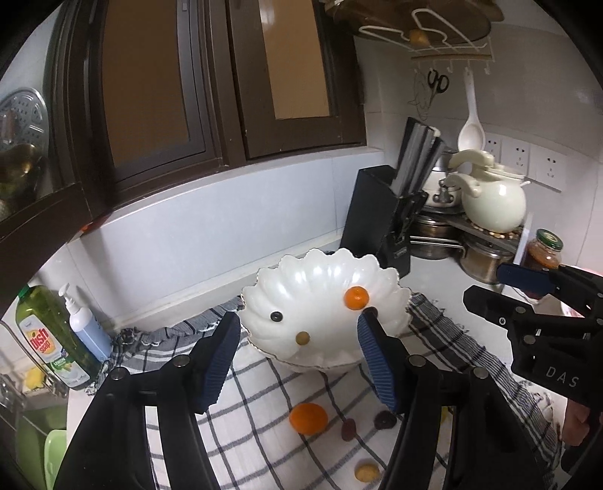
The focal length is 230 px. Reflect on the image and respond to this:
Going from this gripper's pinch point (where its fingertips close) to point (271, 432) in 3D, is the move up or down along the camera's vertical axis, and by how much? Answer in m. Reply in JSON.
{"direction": "down", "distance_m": 0.196}

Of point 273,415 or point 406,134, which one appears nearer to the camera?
point 273,415

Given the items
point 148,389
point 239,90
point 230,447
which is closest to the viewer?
point 148,389

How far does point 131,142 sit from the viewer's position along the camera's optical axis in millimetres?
382

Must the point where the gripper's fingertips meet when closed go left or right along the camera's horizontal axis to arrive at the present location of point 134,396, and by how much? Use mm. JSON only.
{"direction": "left", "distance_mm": 58}

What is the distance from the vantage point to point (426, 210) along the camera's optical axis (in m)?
0.460

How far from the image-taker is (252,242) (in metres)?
0.481

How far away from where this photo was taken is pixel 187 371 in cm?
6.9

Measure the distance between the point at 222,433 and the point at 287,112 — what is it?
0.631 m

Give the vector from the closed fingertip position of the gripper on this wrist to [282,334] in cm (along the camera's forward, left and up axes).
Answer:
(24.9, 2.8, -9.9)

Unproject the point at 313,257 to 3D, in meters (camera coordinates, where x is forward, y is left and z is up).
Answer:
(0.488, -0.031, -0.003)

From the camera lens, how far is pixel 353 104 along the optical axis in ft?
1.737

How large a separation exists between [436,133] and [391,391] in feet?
1.895

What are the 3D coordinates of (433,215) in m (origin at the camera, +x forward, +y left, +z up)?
(0.456, -0.306, 0.093)

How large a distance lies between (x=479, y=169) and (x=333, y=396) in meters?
0.469

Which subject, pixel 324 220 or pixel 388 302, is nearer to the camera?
pixel 388 302

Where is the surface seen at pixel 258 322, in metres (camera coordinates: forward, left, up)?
(0.382, 0.069, -0.113)

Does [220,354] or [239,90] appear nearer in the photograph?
[220,354]

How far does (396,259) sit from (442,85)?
0.446 meters

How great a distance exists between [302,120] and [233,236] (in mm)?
319

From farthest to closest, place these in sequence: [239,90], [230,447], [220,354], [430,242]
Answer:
[430,242]
[239,90]
[230,447]
[220,354]

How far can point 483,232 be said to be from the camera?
0.362 meters

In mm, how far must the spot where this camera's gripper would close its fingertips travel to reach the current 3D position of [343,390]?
227

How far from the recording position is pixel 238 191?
0.420m

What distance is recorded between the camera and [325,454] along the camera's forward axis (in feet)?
0.671

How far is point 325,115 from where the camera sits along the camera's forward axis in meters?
0.530

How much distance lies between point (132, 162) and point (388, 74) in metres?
0.685
